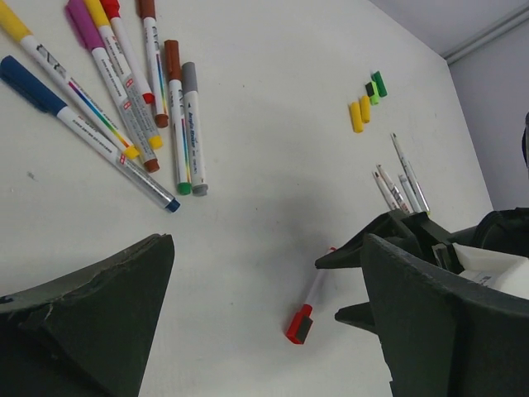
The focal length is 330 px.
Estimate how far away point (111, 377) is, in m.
0.094
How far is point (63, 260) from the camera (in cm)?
19.4
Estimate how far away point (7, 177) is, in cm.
18.9
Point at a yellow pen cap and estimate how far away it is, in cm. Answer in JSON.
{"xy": [364, 102], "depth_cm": 45.9}
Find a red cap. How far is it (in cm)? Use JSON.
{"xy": [302, 322], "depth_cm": 27.6}
